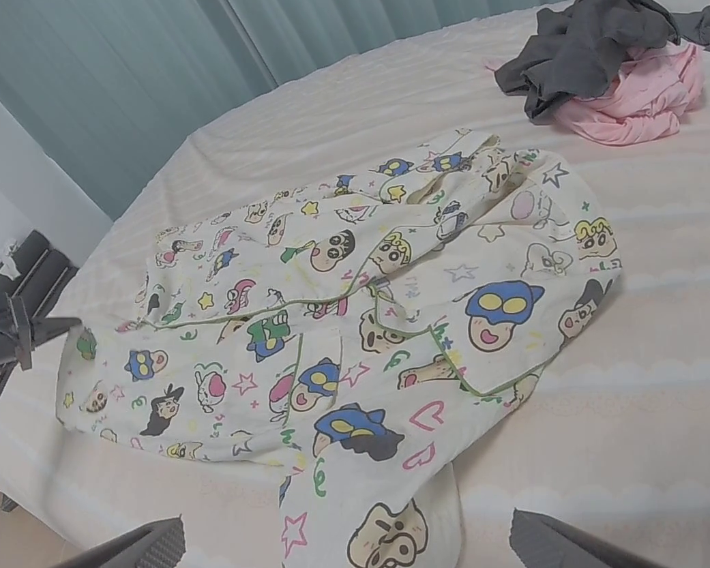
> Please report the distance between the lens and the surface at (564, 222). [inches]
Roughly 10.8 inches from the viewpoint.
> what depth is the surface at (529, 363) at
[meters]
It's roughly 0.214 meters from the lens.
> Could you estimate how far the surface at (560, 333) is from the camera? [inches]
Maybe 8.6 inches.
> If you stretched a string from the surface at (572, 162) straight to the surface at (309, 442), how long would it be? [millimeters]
Just about 376 millimeters.
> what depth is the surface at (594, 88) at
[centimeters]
Close to 32.1 centimeters.
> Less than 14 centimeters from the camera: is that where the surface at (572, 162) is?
No.
